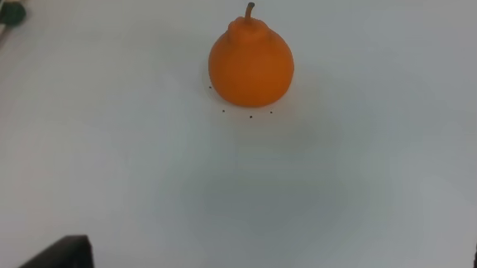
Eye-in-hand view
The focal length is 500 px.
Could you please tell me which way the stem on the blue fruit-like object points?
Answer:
The fruit-like object is orange, not blue; its stem points upward.
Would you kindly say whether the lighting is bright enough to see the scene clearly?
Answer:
Yes, it is bright enough, with soft light.
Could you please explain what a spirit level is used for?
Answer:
A spirit level is used to check whether a surface is perfectly horizontal or vertical.
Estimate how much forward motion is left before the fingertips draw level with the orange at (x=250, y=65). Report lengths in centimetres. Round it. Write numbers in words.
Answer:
Thirty-six centimetres
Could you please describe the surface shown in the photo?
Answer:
It is a plain, smooth, pale grey or whitish surface.
